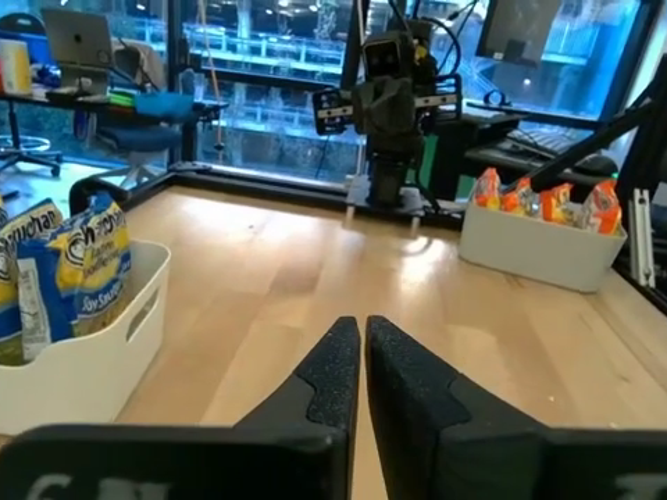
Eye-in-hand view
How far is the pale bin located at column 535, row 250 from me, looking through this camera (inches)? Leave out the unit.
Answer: 23.2
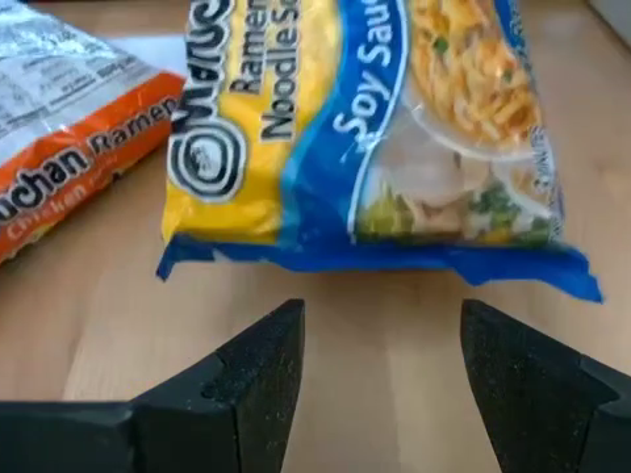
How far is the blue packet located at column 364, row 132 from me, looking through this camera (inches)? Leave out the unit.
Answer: 4.4
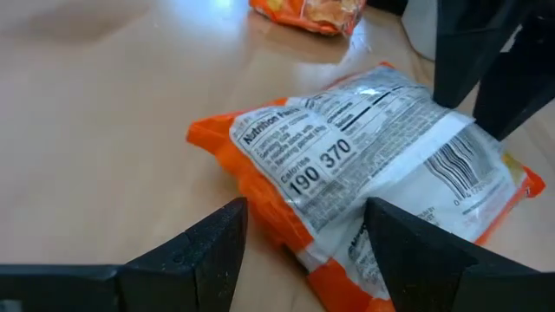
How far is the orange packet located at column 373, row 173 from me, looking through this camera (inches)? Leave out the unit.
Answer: 4.3
